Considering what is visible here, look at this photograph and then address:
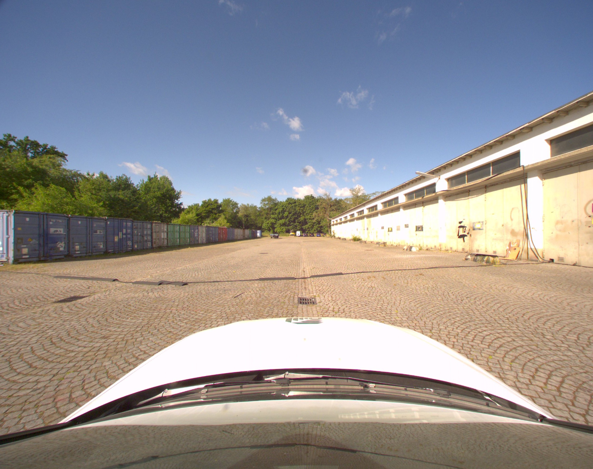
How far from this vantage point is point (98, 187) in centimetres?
4023

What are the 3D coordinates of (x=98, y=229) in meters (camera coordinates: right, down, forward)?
(-13.71, -0.23, 15.07)

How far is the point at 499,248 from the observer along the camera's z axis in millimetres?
10921

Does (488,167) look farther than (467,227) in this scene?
No

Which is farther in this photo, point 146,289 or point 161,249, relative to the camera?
point 161,249

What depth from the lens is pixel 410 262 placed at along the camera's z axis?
32.3ft

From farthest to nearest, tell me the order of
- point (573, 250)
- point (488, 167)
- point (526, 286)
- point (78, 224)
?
point (78, 224), point (488, 167), point (573, 250), point (526, 286)

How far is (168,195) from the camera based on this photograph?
52.0 meters

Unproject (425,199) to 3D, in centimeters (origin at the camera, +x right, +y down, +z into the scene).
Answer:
(962, -254, 1708)

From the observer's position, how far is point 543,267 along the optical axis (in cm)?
790

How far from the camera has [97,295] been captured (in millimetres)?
5865

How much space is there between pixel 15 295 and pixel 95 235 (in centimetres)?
1125

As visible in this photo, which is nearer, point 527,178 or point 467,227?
point 527,178

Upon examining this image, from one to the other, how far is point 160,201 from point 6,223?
4500 cm

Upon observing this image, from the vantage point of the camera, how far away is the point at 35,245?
11.4 meters

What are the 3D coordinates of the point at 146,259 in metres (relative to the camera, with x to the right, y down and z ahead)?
(-9.12, 1.52, 13.16)

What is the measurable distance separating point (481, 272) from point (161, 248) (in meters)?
24.1

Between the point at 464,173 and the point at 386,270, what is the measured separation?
963cm

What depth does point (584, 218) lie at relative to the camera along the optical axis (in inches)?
300

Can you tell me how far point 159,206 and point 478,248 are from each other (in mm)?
59884

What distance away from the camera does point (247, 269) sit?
9.31 metres

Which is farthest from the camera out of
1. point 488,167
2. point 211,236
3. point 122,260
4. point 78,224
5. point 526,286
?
point 211,236

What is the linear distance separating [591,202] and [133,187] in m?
55.2
